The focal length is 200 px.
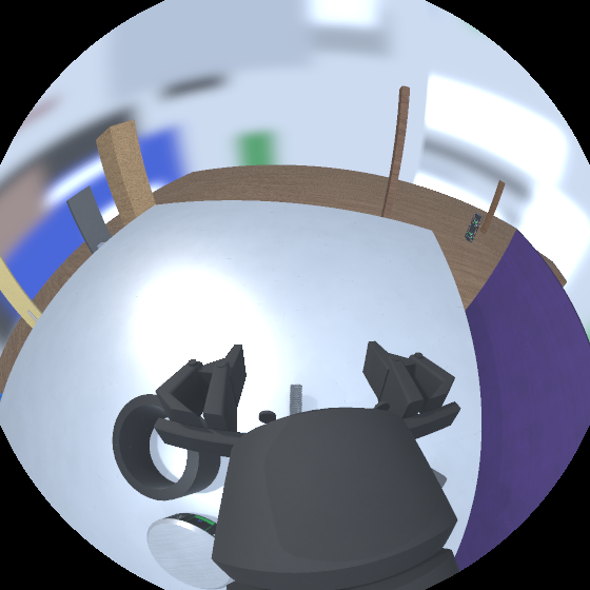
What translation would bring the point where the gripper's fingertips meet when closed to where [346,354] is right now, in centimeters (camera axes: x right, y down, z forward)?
(5.0, 2.7, 9.7)

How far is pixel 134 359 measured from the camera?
0.198 metres

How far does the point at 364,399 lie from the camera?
6.87 inches

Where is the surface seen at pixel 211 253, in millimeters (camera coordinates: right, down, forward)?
(-157, -78, 348)

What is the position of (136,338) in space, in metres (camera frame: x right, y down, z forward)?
(-0.228, 0.063, 0.220)

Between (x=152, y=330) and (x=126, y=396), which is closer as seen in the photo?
(x=126, y=396)

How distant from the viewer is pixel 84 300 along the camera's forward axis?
27.1 cm

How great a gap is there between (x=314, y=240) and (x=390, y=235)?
17.2cm

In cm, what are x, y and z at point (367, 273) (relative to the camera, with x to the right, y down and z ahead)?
(11.4, -3.4, 30.1)

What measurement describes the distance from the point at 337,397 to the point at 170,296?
0.277m

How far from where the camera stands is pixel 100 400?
0.149m

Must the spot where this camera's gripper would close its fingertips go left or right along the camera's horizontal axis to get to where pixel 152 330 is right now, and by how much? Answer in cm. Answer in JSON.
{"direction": "left", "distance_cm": 20.9}

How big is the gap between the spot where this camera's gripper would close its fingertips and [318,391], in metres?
0.092

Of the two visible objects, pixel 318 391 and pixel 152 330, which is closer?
pixel 318 391

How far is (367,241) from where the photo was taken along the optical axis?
1.197 feet

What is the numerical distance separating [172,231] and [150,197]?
2.044 m

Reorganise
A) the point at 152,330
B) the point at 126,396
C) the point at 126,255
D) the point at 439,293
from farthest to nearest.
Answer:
1. the point at 126,255
2. the point at 439,293
3. the point at 152,330
4. the point at 126,396

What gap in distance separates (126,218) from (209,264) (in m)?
2.394

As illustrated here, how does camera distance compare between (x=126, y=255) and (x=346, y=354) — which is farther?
(x=126, y=255)

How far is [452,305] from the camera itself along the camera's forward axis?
25.2 centimetres

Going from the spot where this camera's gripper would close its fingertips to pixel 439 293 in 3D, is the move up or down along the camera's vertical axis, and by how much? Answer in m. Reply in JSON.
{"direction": "up", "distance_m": 0.042}

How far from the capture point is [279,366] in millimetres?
204

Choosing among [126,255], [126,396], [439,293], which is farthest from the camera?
[126,255]

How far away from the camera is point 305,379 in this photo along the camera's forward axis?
0.632 ft

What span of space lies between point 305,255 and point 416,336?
215 millimetres

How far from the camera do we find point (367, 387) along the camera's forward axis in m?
0.183

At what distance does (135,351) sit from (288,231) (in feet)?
1.131
